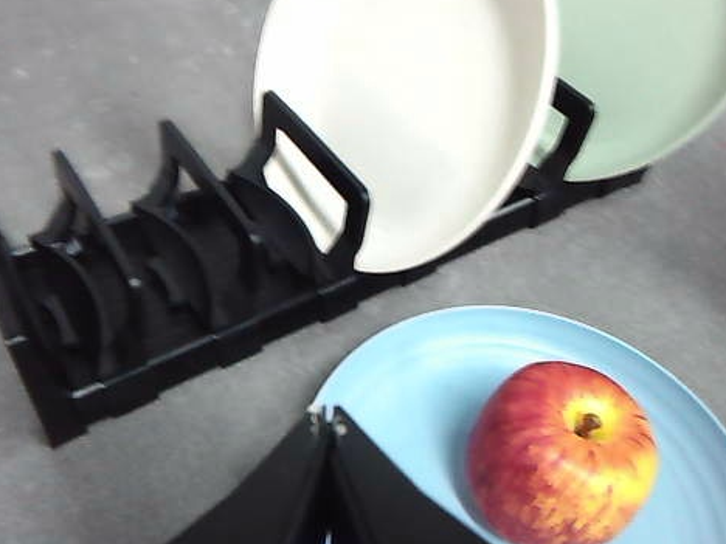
Comparing the spot at (563, 264) with the spot at (216, 0), the nearer to the camera is the spot at (563, 264).
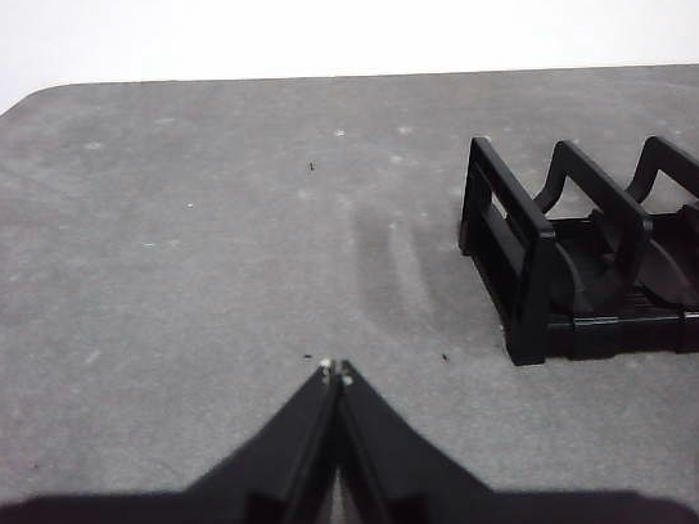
Comparing the spot at (571, 484) with the spot at (230, 289), the nearer to the camera is the spot at (571, 484).
